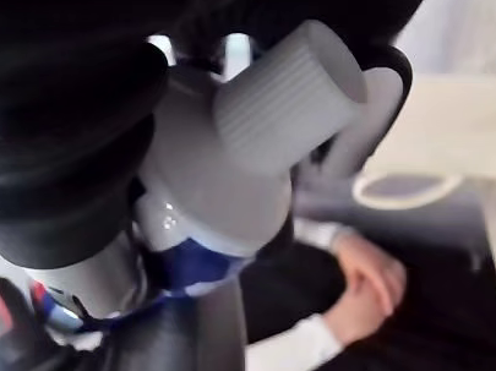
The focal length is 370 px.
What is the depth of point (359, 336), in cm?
63.7
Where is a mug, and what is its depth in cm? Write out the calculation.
Position in the image: (463, 127)
Opposite edges: (445, 75), (445, 195)
Span in pixels = 195 − 75 = 120 px
Physical span ≈ 9.1 cm
Depth = focal length × physical span / span in pixels = 370 × 9.1 / 120 = 28.1 cm
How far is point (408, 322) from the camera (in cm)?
65.8
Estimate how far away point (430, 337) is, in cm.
63.3
